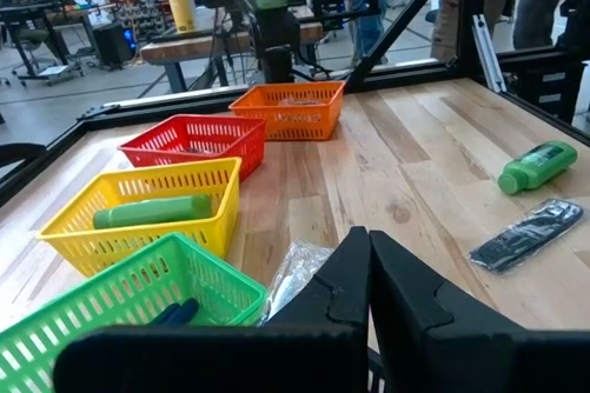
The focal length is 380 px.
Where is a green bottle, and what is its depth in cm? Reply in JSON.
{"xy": [530, 171], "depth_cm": 43.0}
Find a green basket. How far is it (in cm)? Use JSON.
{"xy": [171, 273], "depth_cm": 32.7}
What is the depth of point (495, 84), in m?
0.762
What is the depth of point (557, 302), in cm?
29.5
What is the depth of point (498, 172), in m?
0.489
